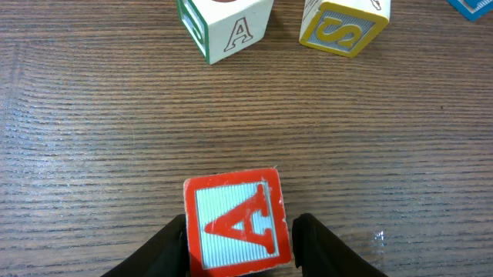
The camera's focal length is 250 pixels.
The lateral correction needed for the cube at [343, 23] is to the right.
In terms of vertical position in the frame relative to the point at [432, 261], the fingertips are further up.
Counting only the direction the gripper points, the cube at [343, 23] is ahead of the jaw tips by 0.05 meters.
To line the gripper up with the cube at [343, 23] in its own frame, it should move 0.04 meters to the right and 0.07 meters up.
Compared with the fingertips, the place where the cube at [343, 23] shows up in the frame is higher.
